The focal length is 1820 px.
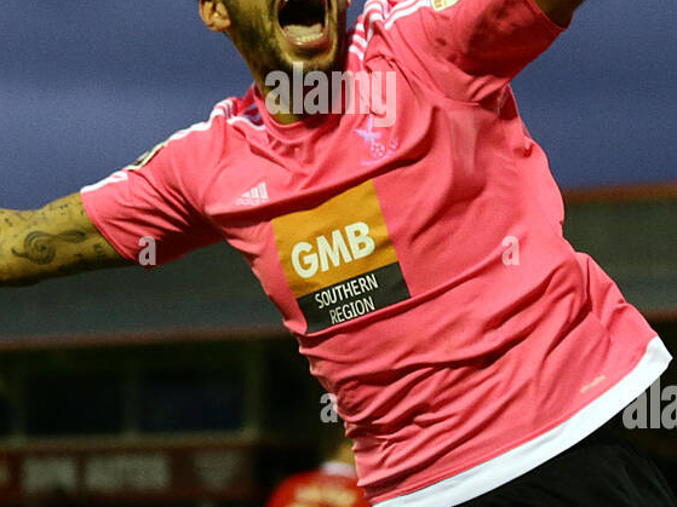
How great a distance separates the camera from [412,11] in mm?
4630

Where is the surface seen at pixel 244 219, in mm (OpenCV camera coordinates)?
(-250, -90, 4822)

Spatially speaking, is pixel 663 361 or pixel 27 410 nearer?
pixel 663 361

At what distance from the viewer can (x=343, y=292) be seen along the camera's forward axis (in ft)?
15.1

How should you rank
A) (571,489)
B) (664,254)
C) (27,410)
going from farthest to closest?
(27,410), (664,254), (571,489)

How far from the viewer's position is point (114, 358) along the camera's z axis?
30945mm

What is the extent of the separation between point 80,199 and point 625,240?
71.8 feet

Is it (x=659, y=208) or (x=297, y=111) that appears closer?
(x=297, y=111)

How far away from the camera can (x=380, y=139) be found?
457 centimetres

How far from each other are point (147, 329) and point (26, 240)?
79.2 ft

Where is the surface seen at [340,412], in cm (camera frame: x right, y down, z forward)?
(1, 42, 482)

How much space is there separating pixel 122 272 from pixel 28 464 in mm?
3850

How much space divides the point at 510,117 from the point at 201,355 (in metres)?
25.9

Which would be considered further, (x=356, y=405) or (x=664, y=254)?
(x=664, y=254)

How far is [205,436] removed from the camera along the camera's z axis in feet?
97.6

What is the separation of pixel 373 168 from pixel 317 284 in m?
0.34

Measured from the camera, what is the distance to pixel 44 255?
5357 mm

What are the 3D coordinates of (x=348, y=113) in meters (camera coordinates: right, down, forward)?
(0.02, -0.36, 4.67)

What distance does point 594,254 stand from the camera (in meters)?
27.5

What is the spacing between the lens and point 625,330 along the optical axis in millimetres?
4725

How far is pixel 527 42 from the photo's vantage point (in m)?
4.38

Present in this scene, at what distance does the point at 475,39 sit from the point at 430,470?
1.08 meters

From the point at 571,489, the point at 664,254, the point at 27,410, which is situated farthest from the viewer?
the point at 27,410
